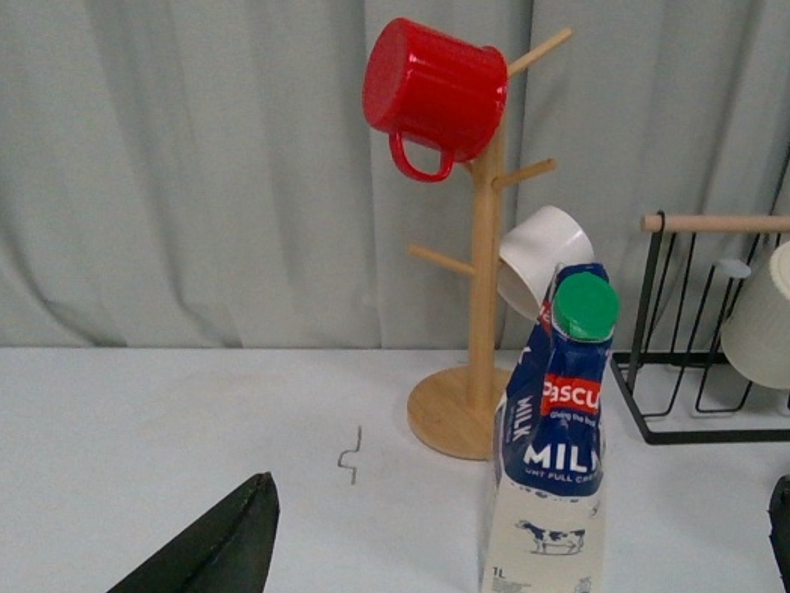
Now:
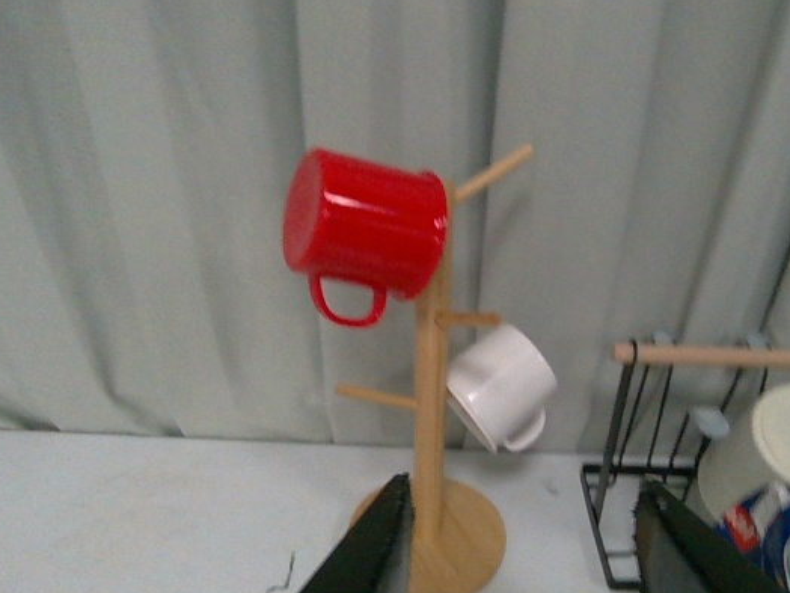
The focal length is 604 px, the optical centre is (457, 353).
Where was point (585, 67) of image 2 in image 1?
out of view
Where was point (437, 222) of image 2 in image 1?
[498, 87]
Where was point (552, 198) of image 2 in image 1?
[584, 87]
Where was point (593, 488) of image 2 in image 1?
[624, 369]
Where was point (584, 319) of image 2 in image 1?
[612, 206]
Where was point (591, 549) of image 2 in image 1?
[626, 416]
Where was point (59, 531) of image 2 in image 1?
[146, 419]
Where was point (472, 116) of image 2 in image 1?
[513, 14]
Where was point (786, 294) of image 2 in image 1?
out of view
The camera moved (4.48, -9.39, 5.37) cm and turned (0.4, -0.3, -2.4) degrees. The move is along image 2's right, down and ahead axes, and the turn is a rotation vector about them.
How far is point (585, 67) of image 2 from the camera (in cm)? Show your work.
Match in image 1: out of view, so can't triangulate
Estimated depth: about 36.8 cm
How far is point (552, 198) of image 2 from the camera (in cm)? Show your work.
Match in image 1: (584, 87)
Lens distortion: small
Without the rotation = (584, 87) rotated by (-0.4, 0.3, 2.4) degrees = (598, 97)
Disparity in y = 97 - 198 = -101 px
Pixels from centre = 97 - 353 = -256 px
Depth = (focal length * move down - pixels from centre * move ahead) / disparity = (604 * (-9.39) - (-256) * 5.37) / (-101) = (-5671.56 - (-1374.72)) / (-101) = -4296.84 / (-101) = 42.5 cm
